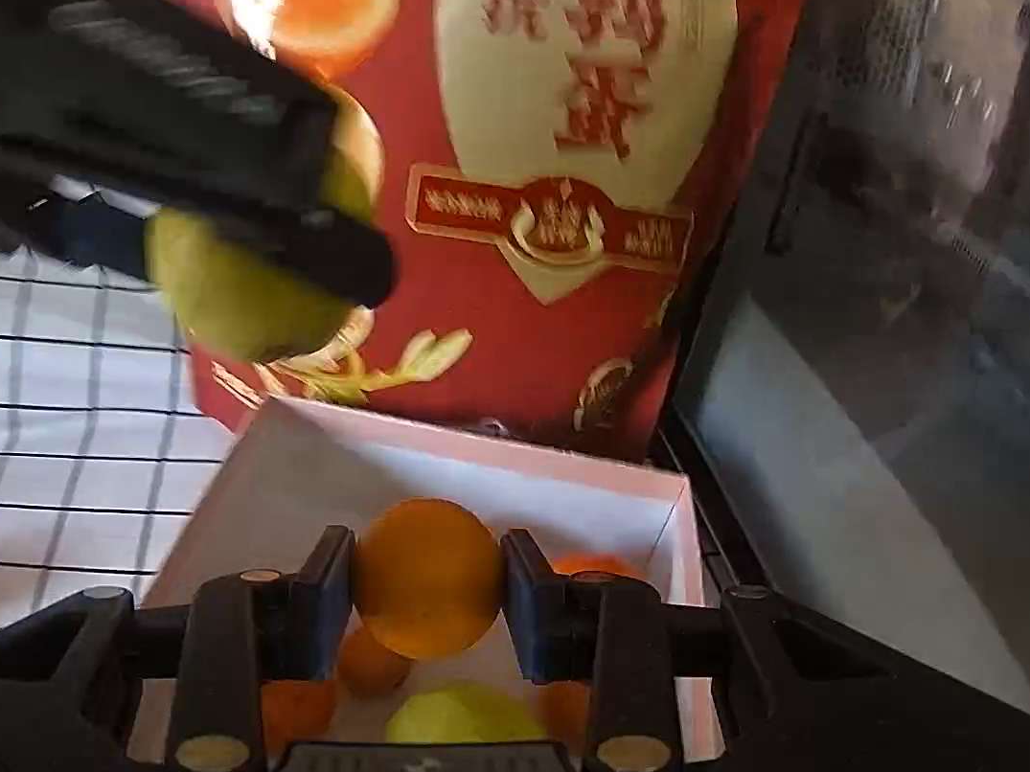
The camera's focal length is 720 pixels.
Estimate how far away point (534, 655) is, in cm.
9.8
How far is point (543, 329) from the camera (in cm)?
30.7
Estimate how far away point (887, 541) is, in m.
0.22
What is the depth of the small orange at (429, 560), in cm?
13.3
